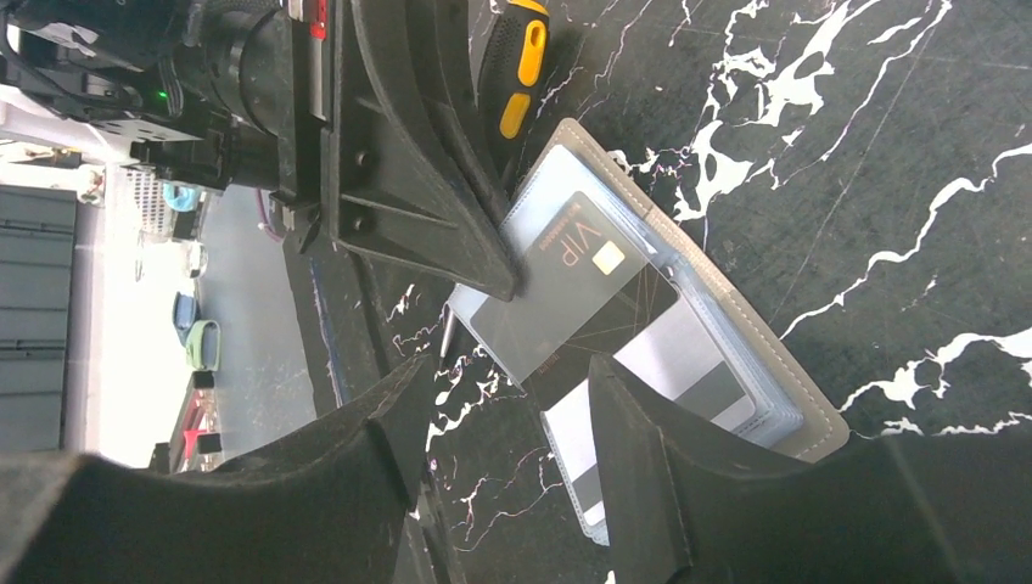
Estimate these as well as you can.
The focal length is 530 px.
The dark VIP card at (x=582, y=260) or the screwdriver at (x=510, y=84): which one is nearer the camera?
the dark VIP card
